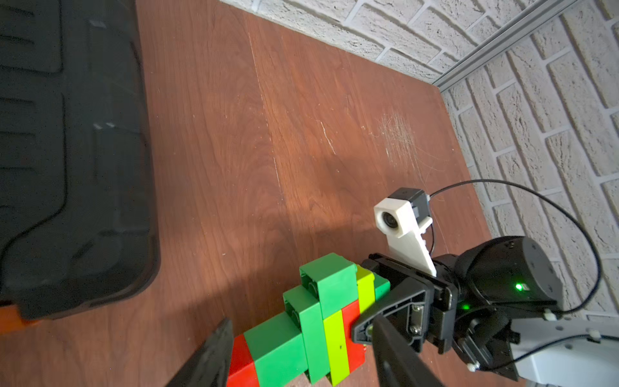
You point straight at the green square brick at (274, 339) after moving 2.3 centimetres to the left and 7.1 centimetres down.
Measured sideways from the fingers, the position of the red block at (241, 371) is 4.1 centimetres to the left.
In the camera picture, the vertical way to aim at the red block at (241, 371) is down.
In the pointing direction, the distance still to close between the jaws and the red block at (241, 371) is 1.7 centimetres.
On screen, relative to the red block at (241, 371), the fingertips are higher.
